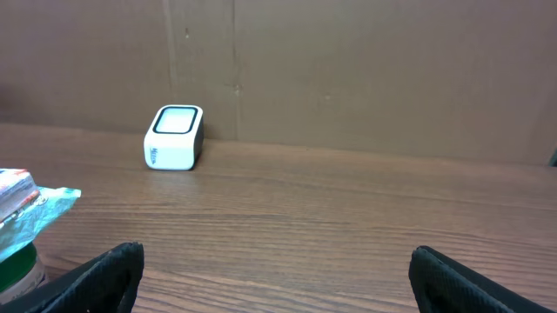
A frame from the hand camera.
how far ahead of the gripper tips is the small white barcode scanner @ (x=172, y=143) along its axis
No need to be exact. Say it as you would aloud.
Answer:
thirty-eight centimetres
what's the side-to-side gap from the fingers to the small white barcode scanner @ (x=172, y=143)
No need to be exact. Say it as you would aloud.
Answer:
eighteen centimetres left
